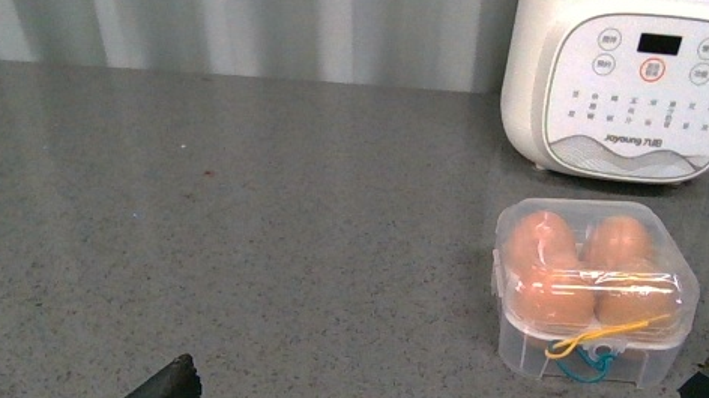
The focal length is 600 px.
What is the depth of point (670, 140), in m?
0.490
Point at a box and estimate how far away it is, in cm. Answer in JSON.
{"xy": [592, 281], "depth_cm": 30.2}
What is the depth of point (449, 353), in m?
0.342
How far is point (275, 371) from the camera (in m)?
0.324
